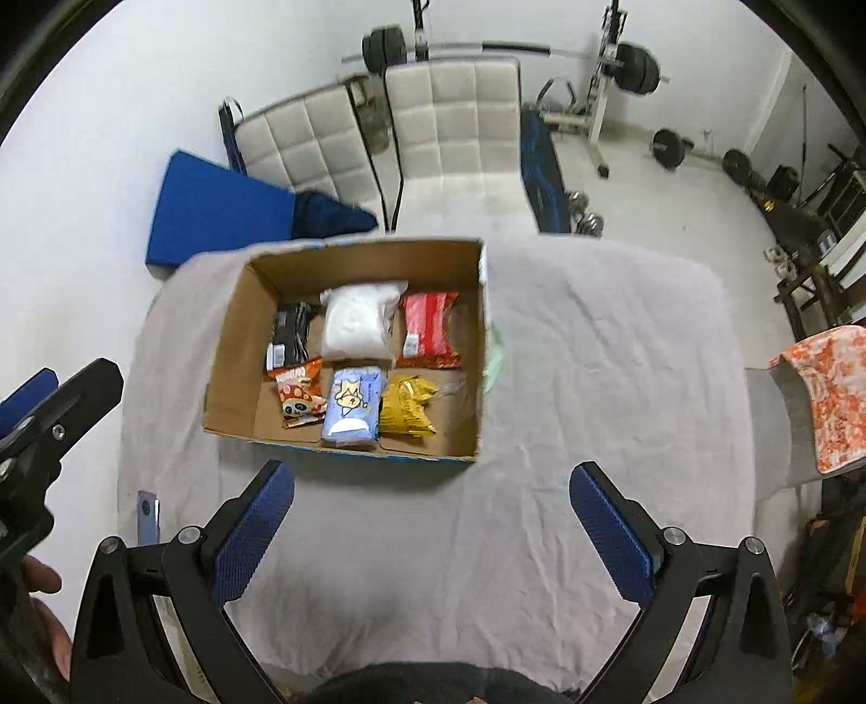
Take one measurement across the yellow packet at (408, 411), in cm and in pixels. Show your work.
True size ≈ 6.8 cm
Edges: (407, 434), (410, 377)
Size in pixels = √((410 − 407)² + (434 − 377)²) = 57 px
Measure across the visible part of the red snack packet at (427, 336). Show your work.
True size ≈ 10.2 cm
Edges: (426, 293), (428, 367)
Size in pixels = √((428 − 426)² + (367 − 293)²) = 74 px
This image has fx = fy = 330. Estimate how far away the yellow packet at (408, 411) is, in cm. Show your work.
Depth = focal length × true size / size in pixels = 330 × 6.8 / 57 = 39.4 cm
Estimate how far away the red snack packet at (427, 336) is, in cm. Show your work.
Depth = focal length × true size / size in pixels = 330 × 10.2 / 74 = 45.5 cm
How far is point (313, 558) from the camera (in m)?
0.377
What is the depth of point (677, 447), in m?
0.370
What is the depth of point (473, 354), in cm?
44.6
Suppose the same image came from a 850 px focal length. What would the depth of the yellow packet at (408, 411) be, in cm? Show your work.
Depth = focal length × true size / size in pixels = 850 × 6.8 / 57 = 101.4 cm
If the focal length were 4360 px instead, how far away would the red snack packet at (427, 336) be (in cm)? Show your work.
Depth = focal length × true size / size in pixels = 4360 × 10.2 / 74 = 601.0 cm
